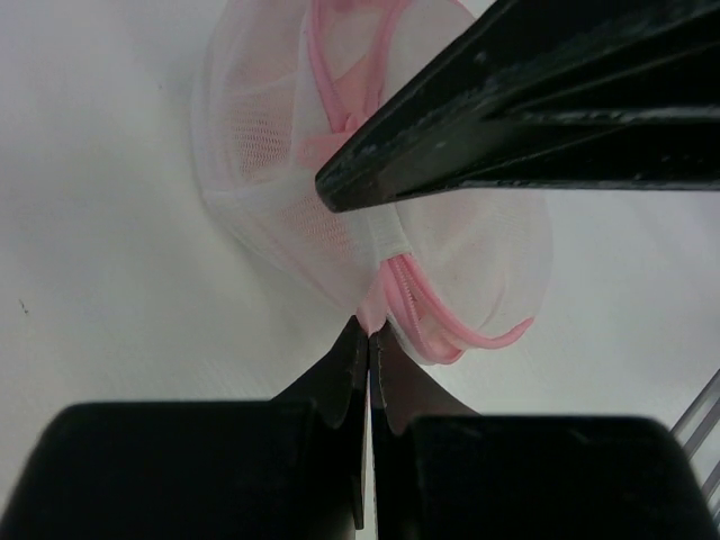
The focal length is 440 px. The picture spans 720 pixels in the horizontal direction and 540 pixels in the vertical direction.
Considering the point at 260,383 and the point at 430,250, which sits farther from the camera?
the point at 260,383

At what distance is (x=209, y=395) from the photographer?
0.684 ft

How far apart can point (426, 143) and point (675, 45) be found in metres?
0.034

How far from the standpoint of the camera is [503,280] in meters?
0.146

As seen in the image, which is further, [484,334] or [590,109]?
[484,334]

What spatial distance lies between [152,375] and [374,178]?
0.174 metres

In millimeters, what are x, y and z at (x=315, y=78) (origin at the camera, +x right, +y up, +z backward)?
(-14, 52, -119)

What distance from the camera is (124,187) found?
214 millimetres

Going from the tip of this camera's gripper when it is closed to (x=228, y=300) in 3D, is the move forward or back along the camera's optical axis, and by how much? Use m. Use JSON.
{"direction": "forward", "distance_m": 0.072}

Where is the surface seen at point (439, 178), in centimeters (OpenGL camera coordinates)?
(1.3, 1.7, -8.1)

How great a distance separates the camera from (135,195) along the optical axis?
8.46 inches

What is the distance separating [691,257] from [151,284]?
0.412 m

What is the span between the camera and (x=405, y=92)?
0.063 metres

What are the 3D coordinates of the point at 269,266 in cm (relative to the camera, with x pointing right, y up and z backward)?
(-5.1, 0.2, -23.3)

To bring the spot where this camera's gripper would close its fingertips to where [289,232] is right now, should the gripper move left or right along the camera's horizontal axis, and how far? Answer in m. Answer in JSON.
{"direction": "left", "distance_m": 0.025}

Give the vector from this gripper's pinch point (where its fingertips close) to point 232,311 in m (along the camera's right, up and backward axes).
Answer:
(-0.068, -0.001, -0.071)

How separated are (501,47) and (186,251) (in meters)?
0.195

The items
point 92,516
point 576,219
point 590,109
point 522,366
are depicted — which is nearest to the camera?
point 92,516

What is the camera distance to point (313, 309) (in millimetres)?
236

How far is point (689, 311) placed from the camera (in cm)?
35.3

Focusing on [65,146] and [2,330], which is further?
[65,146]

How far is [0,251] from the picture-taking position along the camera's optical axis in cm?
19.0

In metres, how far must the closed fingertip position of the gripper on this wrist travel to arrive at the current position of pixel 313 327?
0.091

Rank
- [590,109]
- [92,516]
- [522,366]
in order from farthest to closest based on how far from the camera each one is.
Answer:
[522,366] > [590,109] > [92,516]

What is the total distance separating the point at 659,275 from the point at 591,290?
0.080m

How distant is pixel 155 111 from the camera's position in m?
0.227

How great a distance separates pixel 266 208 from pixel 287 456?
112 mm
